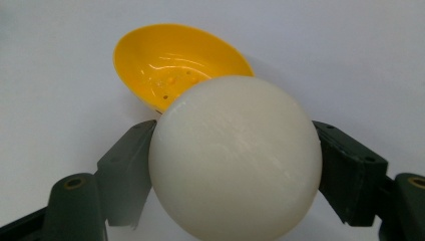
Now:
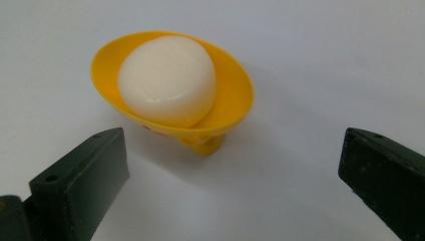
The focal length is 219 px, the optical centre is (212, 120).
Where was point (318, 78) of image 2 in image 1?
[320, 79]
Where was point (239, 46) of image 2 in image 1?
[249, 41]
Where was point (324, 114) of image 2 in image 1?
[321, 113]
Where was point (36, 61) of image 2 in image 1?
[63, 41]
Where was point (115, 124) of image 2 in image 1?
[130, 105]
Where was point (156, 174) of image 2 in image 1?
hidden
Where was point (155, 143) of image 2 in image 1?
hidden
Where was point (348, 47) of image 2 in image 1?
[354, 51]
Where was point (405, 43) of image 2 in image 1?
[412, 51]
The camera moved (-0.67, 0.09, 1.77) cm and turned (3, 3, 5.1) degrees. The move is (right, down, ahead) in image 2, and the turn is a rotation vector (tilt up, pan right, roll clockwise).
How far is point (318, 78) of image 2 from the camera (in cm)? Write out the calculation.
Match in image 1: (320, 79)
Lens distortion: small
With the camera's turn undone = (320, 79) rotated by (-3, -3, -5.1) degrees = (302, 83)
Shift in x = 302 - 318 = -16 px
Pixels from centre = 302 - 212 = 90 px
Depth = (focal length * move right - pixels from centre * move ahead) / shift = (219 * (-0.67) - 90 * 1.77) / (-16) = (-146.73 - 159.3) / (-16) = -306.03 / (-16) = 19.1 cm
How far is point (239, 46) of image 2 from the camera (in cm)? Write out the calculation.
Match in image 1: (249, 41)
Lens distortion: small
With the camera's turn undone = (249, 41) rotated by (-3, -3, -5.1) degrees = (230, 52)
Shift in x = 230 - 239 = -9 px, too small to triangulate
Estimated depth ≈ 22.9 cm
